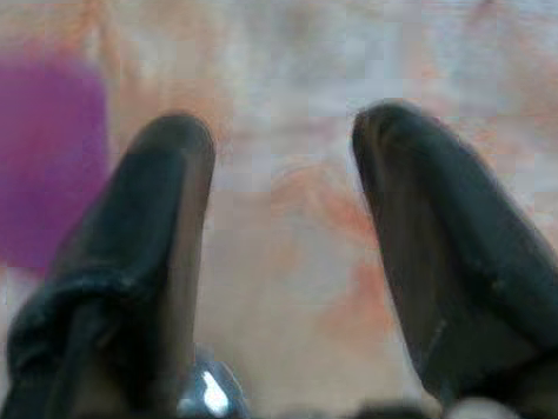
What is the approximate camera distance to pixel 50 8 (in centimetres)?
38.9

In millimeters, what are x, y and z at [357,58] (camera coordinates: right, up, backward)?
(68, 134, -414)

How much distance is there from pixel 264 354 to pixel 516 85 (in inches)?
13.79

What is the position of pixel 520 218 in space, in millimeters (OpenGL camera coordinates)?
(34, -1, -67)

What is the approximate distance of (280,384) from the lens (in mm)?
207

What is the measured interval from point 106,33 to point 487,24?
39.1cm

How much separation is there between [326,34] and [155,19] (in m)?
0.15

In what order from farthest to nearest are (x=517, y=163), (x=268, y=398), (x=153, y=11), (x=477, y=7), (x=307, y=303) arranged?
(x=477, y=7) > (x=153, y=11) > (x=517, y=163) > (x=307, y=303) > (x=268, y=398)

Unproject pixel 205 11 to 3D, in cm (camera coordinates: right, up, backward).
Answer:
(-6.9, 18.5, -43.2)

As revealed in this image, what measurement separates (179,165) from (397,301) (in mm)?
46

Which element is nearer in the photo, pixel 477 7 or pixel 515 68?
pixel 515 68

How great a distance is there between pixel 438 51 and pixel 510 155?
150mm

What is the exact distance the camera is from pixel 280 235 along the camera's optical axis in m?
0.27

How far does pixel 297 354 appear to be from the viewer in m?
0.22

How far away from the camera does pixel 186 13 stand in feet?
1.39

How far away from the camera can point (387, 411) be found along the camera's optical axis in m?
0.07

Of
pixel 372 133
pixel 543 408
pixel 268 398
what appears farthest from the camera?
pixel 268 398

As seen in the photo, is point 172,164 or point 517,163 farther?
point 517,163

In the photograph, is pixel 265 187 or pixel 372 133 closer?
pixel 372 133

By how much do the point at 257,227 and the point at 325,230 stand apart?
4.0cm

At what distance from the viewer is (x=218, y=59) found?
1.242 ft

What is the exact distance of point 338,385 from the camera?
0.691ft

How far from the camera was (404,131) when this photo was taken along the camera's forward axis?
0.08 meters
